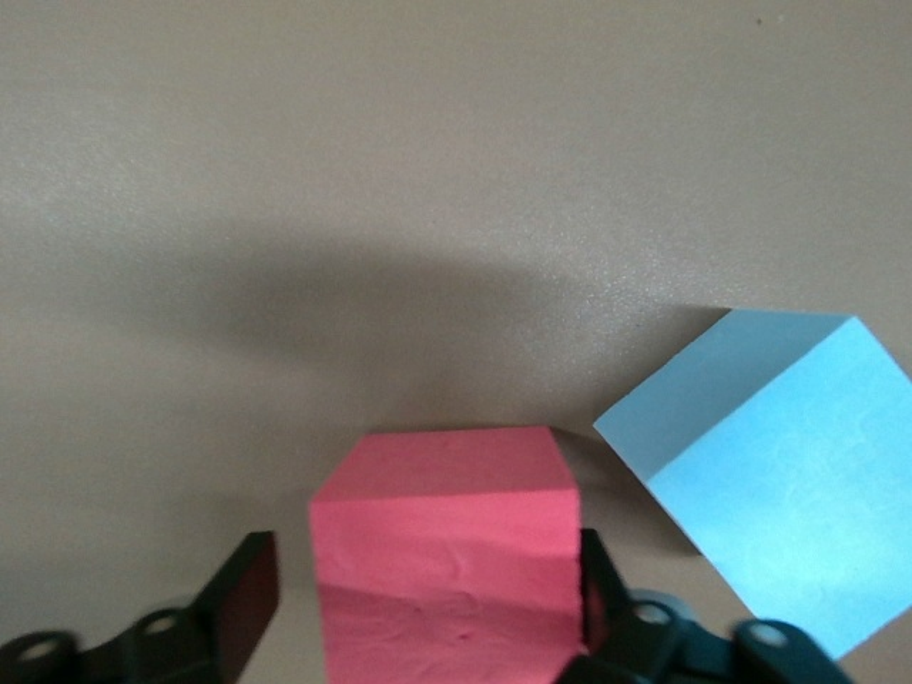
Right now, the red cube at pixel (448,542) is 45 millimeters from the gripper tips.
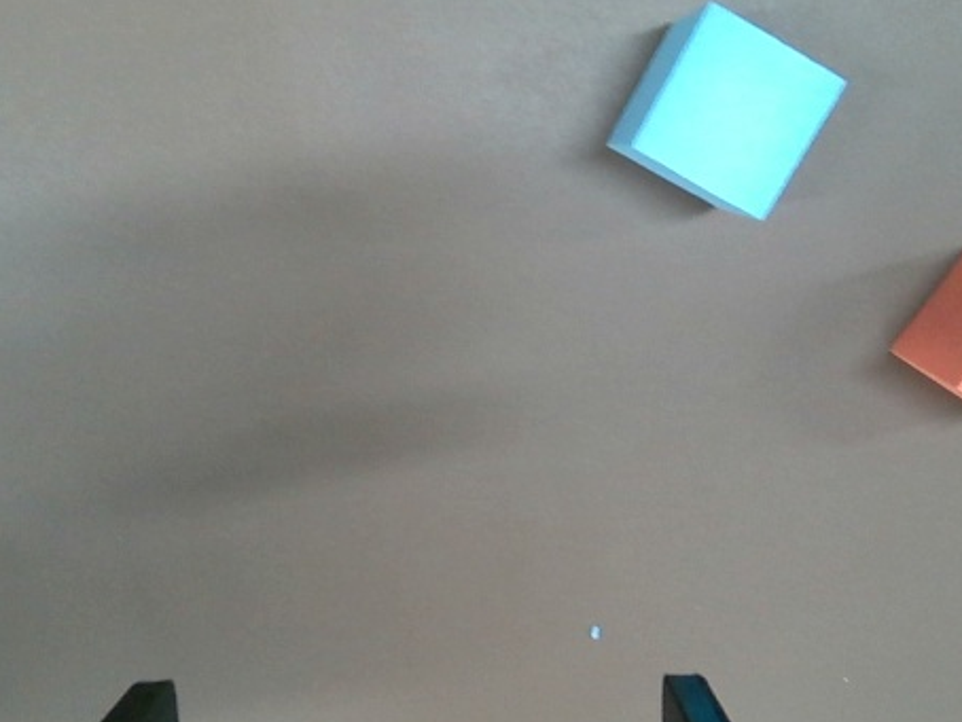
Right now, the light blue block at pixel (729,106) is 244 millimeters from the gripper tips.
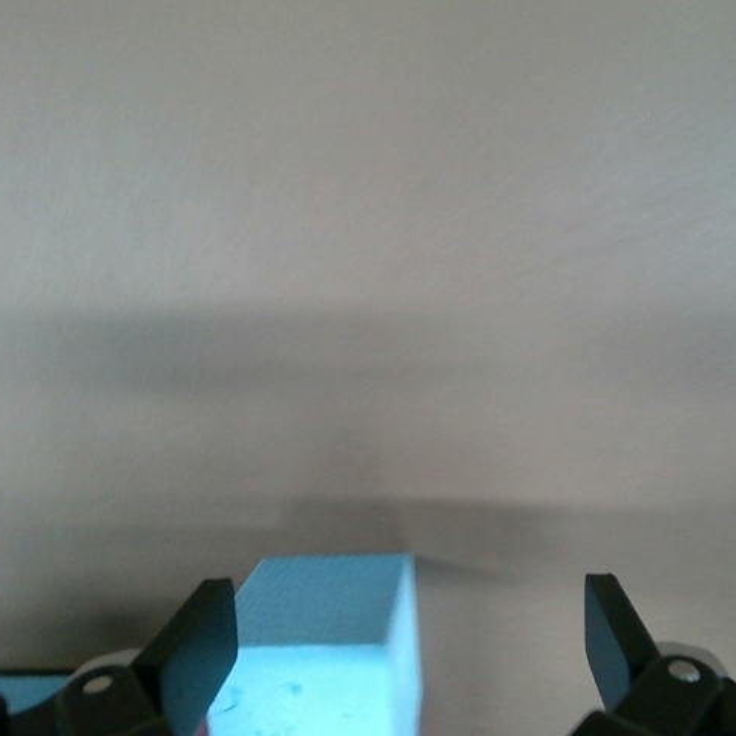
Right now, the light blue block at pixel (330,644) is 32 millimeters from the gripper tips.
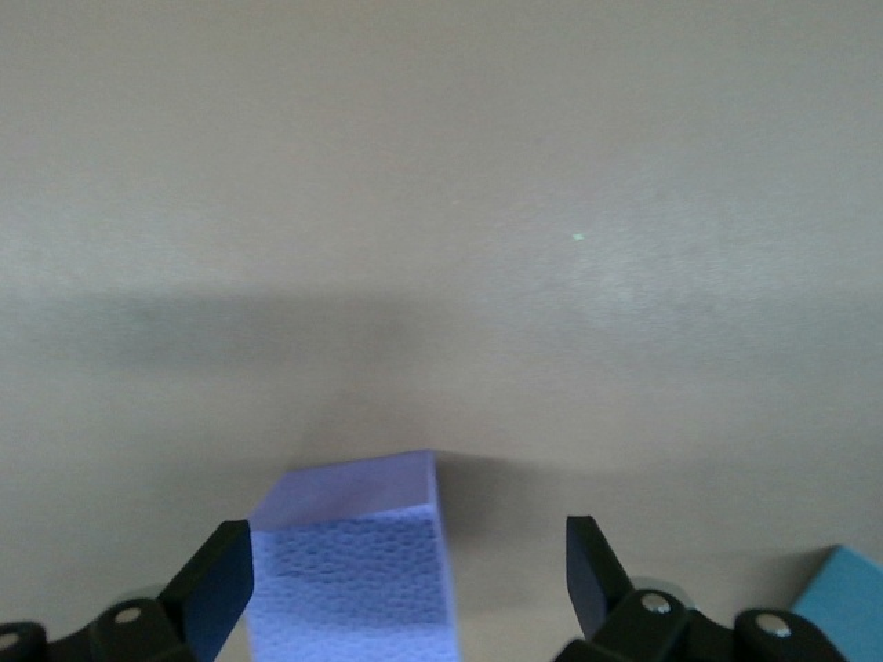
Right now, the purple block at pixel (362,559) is 17 millimeters from the gripper tips.
